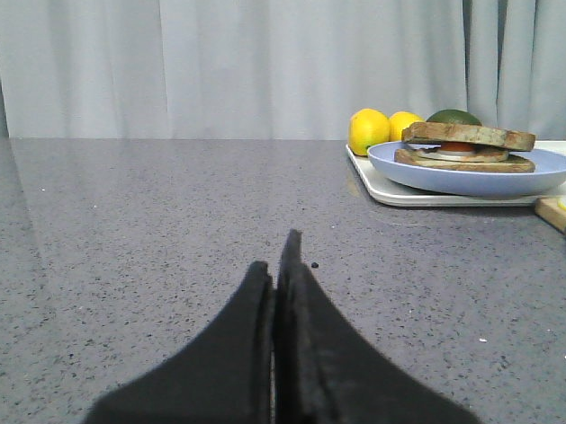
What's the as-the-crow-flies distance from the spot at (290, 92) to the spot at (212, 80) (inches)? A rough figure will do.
It's about 5in.
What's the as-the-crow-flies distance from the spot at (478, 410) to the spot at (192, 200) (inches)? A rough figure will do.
It's about 14in.
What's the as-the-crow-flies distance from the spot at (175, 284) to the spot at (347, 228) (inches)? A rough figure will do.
It's about 7in.
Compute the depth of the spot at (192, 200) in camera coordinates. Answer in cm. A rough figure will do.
49cm or so.
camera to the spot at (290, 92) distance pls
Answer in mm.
Its depth is about 750mm.
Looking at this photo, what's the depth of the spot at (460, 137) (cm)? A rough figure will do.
Close to 49cm.
